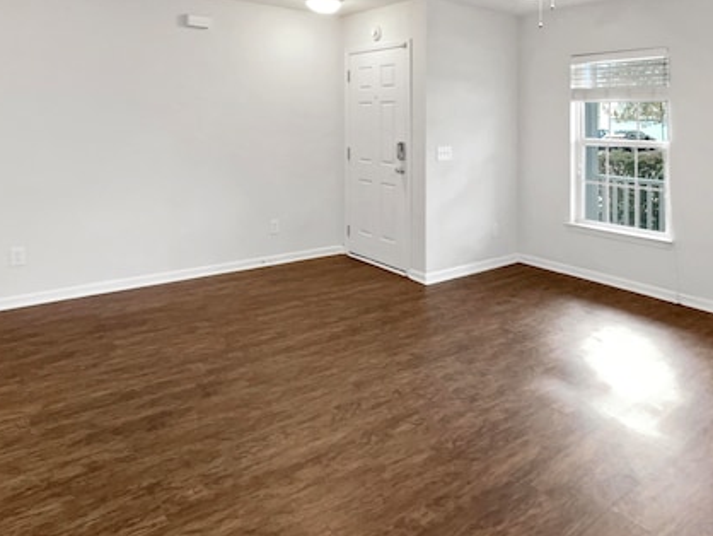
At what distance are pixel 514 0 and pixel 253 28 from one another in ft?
7.63

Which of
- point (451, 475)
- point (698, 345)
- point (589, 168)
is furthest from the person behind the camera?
point (589, 168)

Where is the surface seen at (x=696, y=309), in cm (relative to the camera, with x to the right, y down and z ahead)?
(257, 32, 429)

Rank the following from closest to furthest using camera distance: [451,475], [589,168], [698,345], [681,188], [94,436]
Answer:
[451,475]
[94,436]
[698,345]
[681,188]
[589,168]

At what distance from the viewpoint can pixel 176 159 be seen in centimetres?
522

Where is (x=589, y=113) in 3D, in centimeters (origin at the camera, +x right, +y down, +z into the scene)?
(209, -138, 510)

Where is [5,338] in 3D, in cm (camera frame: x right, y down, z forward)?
(-223, 44, 408)

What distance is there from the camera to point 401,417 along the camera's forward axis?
286cm

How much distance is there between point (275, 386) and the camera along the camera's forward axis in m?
3.26

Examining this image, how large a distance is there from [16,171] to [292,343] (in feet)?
8.15

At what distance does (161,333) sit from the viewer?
4.11 m

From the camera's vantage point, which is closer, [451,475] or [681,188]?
[451,475]

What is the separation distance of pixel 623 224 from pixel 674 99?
115 centimetres

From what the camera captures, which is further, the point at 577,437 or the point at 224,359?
the point at 224,359

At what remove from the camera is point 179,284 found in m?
5.31

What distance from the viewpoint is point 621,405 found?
288 centimetres

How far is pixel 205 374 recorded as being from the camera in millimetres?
3450

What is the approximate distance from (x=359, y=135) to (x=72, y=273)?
2.79m

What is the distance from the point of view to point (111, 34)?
475 cm

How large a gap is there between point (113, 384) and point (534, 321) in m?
2.67

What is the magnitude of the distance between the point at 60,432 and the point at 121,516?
0.81m

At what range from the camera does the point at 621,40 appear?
15.0ft

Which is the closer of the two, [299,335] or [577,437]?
[577,437]
